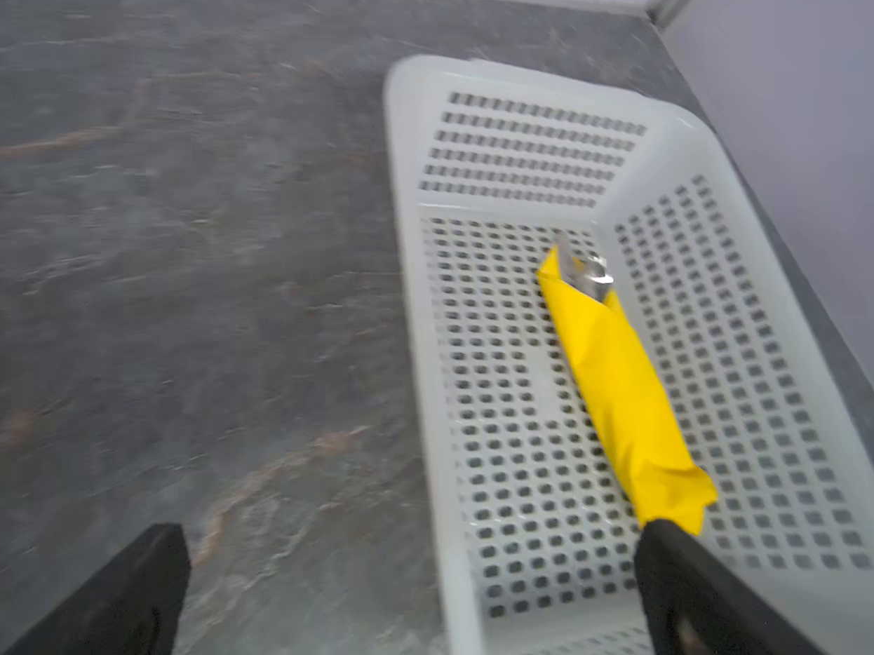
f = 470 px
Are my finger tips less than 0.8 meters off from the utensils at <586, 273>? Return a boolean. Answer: true
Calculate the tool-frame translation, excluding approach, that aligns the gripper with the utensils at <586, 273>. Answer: 0.161 meters to the right, 0.084 meters down
